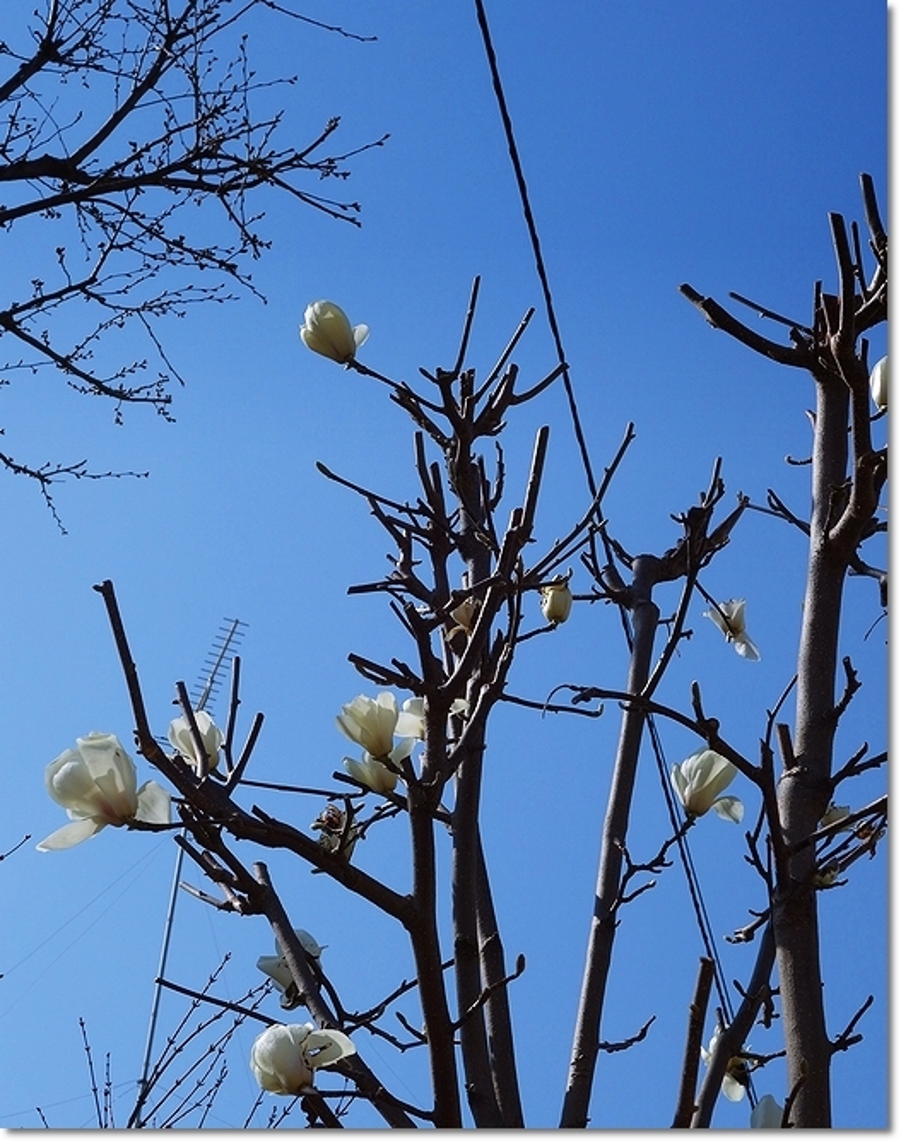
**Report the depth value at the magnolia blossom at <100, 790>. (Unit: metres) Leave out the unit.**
1.845

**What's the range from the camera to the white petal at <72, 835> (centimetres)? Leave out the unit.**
187.9

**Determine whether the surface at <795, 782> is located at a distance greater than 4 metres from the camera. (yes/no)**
no

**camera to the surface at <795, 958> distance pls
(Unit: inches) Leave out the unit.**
77.4

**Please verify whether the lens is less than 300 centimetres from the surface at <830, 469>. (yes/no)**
yes

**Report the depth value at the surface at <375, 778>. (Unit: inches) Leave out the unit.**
78.9

